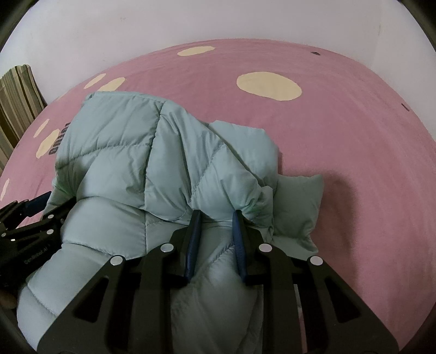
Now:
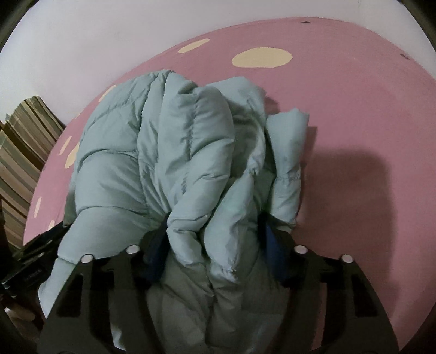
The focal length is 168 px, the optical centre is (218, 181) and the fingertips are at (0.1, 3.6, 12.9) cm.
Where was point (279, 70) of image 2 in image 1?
[287, 105]
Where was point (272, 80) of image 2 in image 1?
[280, 117]
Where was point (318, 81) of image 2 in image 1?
[327, 128]
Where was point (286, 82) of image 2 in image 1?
[294, 122]
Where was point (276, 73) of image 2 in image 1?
[284, 109]
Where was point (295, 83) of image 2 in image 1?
[303, 125]
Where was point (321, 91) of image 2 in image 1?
[329, 141]
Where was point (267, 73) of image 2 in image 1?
[275, 107]
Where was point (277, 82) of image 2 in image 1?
[285, 121]
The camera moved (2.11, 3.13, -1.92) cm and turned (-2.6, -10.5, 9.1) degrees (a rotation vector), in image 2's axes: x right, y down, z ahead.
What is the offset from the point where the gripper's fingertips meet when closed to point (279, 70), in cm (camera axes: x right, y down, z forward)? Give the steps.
Match in image 1: (287, 105)
Lens distortion: too large to triangulate
Depth ≈ 18.5 cm
Right of the camera ≈ 8.5 cm
Down from the camera ≈ -15.4 cm
From the fingertips = (right, down, depth) - fingertips = (8.5, -15.4, 18.5) - (0.1, 3.6, 12.9) = (8.4, -19.0, 5.6) cm
Is that point where the fingertips would close? no
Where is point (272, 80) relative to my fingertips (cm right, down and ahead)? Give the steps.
Match in image 1: (280, 117)
Lens distortion: too large to triangulate
Depth ≈ 17.9 cm
Right of the camera ≈ 7.0 cm
Down from the camera ≈ -12.9 cm
From the fingertips = (right, down, depth) - fingertips = (7.0, -12.9, 17.9) - (0.1, 3.6, 12.9) = (6.9, -16.5, 5.0) cm
Is that point where the fingertips would close? no
